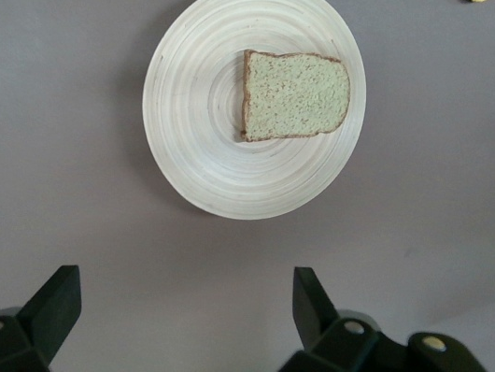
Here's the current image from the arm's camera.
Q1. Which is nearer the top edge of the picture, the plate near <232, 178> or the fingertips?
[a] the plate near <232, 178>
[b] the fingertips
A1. [a] the plate near <232, 178>

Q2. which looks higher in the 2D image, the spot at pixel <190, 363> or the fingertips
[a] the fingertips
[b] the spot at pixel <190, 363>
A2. [a] the fingertips

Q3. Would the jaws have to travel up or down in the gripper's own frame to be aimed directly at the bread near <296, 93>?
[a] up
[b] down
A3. [a] up

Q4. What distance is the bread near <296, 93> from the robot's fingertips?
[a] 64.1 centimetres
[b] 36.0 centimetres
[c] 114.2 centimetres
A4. [b] 36.0 centimetres

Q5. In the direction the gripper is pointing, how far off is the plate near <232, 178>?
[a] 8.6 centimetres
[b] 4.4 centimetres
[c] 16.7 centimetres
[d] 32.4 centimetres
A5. [d] 32.4 centimetres

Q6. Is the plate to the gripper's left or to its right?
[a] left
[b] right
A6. [b] right

